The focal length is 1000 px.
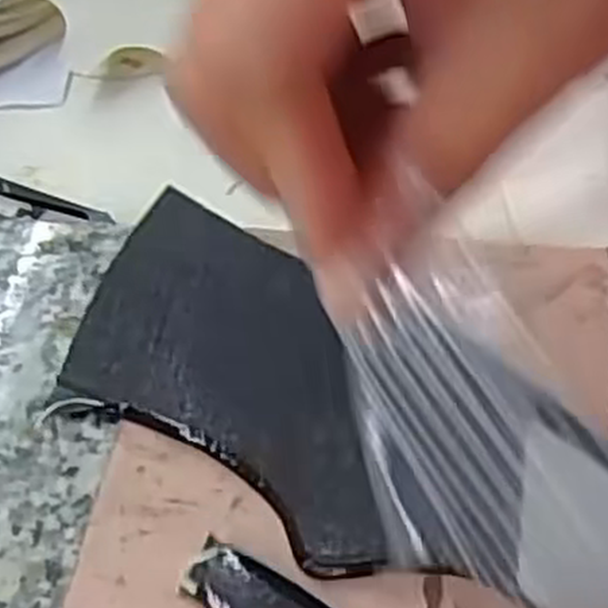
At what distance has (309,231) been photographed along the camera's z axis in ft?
0.630

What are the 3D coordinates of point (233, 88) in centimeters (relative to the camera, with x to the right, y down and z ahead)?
(-1.2, -3.6, 17.1)

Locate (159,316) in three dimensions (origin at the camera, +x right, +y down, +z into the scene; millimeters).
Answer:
(-45, 4, 311)

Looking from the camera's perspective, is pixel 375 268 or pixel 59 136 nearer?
pixel 375 268

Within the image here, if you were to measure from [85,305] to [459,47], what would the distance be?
0.194 m

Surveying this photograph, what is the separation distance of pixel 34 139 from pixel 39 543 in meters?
0.205

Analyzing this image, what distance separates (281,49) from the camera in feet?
0.553

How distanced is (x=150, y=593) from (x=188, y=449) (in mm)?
45

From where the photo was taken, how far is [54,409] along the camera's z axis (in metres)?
0.310

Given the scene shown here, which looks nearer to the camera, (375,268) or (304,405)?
(375,268)

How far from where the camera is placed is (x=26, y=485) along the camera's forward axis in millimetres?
296

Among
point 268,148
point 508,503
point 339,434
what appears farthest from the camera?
point 339,434

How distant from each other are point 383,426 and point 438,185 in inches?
2.05

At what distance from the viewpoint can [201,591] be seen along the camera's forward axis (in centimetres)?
26.7

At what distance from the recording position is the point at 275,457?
0.923 ft

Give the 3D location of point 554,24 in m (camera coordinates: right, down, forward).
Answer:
(0.044, -0.049, 0.181)

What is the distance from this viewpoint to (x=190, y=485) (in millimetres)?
291

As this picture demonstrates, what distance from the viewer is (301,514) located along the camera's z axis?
0.274 m

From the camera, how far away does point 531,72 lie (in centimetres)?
18.5

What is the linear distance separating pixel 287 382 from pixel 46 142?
20.1cm

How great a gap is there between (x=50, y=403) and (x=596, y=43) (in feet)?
0.653

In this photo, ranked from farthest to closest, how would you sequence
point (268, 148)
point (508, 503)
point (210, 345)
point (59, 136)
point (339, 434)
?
point (59, 136) → point (210, 345) → point (339, 434) → point (508, 503) → point (268, 148)

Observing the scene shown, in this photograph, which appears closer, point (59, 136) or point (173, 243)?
point (173, 243)
